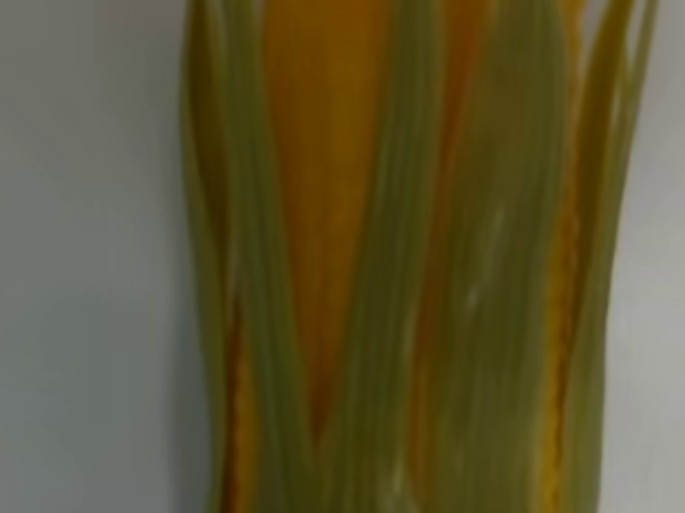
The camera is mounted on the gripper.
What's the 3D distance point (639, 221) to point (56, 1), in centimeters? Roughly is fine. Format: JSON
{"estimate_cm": 9}
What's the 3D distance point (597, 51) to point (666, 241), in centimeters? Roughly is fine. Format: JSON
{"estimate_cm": 3}
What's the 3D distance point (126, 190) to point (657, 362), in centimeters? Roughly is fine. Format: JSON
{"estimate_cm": 8}
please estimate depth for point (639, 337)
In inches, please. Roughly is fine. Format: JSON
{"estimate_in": 8}
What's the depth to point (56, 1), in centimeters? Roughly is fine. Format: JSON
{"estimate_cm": 19}
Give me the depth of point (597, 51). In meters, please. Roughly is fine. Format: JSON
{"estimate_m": 0.19}
